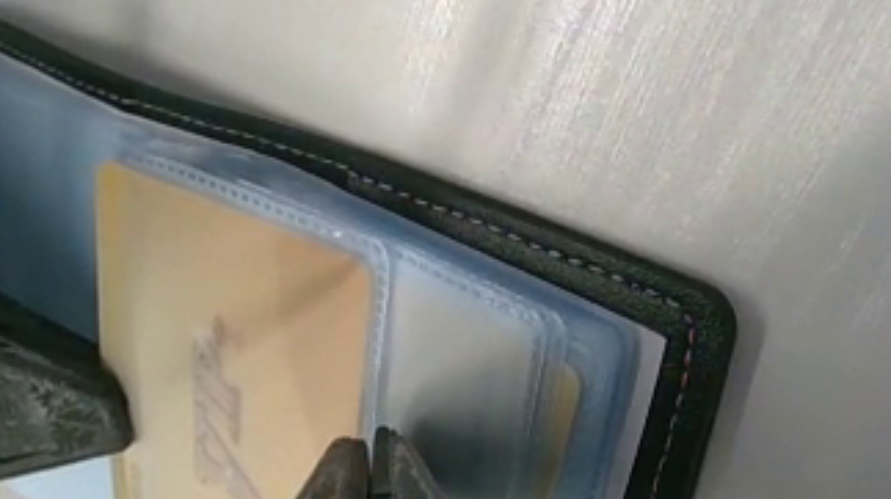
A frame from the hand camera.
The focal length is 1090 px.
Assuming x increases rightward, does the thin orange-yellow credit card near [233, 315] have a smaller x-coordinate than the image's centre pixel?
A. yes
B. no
A. yes
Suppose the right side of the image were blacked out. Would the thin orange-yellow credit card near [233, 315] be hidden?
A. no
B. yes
A. no
